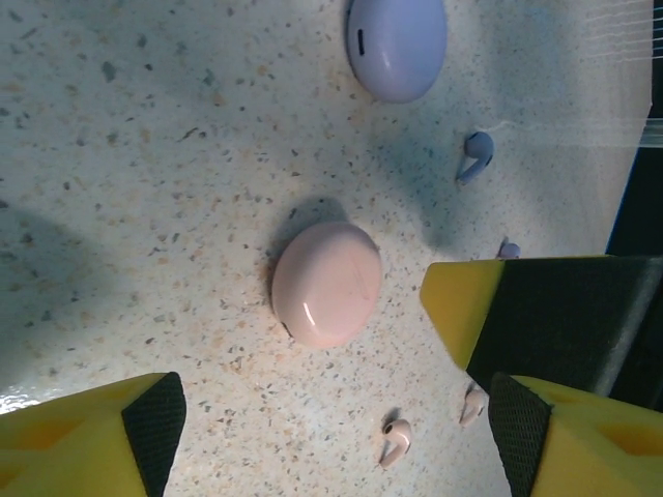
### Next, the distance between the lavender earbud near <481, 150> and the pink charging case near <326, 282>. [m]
Measured point to point, the lavender earbud near <481, 150> and the pink charging case near <326, 282> are 0.142 m apart.

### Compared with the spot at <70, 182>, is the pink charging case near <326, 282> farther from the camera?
Yes.

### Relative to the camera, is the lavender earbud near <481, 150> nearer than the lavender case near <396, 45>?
No.

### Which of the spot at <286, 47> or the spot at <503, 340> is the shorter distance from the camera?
Of the spot at <286, 47> and the spot at <503, 340>, nearest the camera position is the spot at <503, 340>.

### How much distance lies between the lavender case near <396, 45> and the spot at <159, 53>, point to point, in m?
A string stretched from the lavender case near <396, 45> to the spot at <159, 53> would measure 0.081 m.

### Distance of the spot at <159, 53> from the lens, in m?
From where the picture was taken, the spot at <159, 53> is about 0.106 m away.

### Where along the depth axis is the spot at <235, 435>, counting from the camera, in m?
The z-distance from the camera to the spot at <235, 435> is 0.152 m.

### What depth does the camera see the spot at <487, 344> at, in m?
The spot at <487, 344> appears at a camera distance of 0.117 m.

